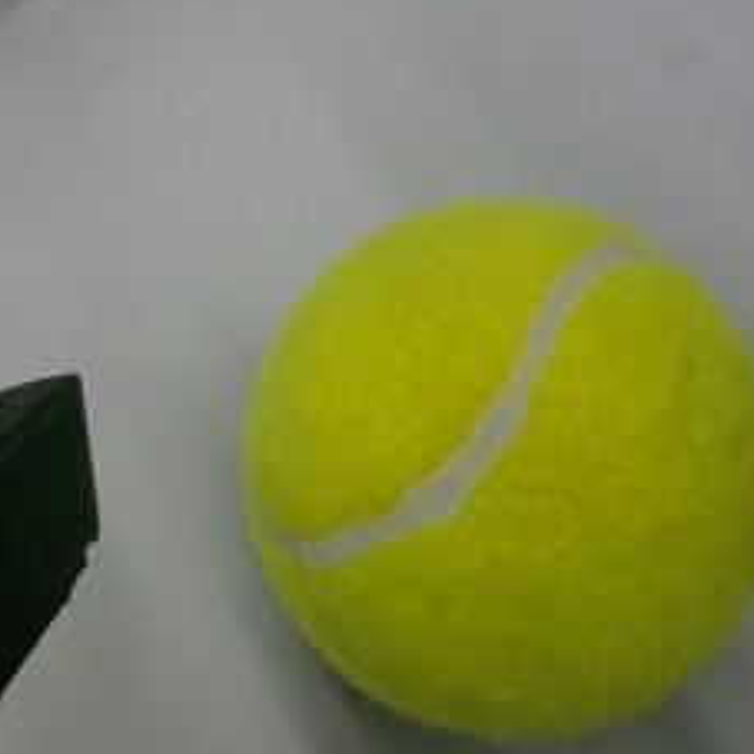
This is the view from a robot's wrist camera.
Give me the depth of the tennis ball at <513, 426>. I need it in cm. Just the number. 6.6
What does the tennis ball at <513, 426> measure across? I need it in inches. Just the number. 2.3
